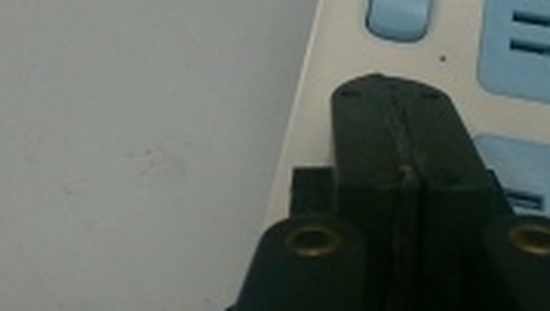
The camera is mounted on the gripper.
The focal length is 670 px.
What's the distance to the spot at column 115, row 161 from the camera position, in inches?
5.8

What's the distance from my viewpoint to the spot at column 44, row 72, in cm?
15.7

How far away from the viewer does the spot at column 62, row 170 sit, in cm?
14.7

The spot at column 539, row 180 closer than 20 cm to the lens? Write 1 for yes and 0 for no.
1

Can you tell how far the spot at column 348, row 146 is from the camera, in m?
0.081

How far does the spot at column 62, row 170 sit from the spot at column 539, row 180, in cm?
9.7

